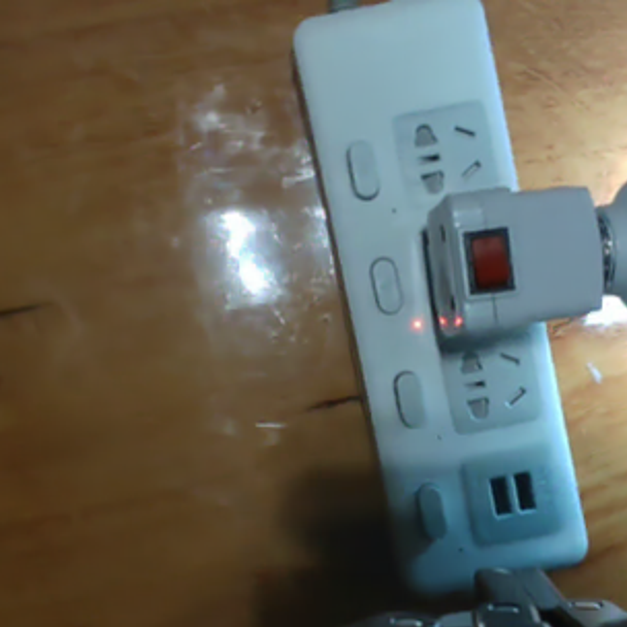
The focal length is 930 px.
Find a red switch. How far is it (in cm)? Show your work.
Pixel: (491, 258)
Edge pixels: (486, 232), (494, 292)
Size in the image = √((494 - 486)² + (292 - 232)²) = 61 px
Actual size ≈ 1.8 cm
Depth = focal length · actual size / size in the image = 930 · 1.8 / 61 = 27.4 cm
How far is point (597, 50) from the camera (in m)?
0.371
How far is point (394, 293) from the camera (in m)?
0.339
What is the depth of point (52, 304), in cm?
36.2
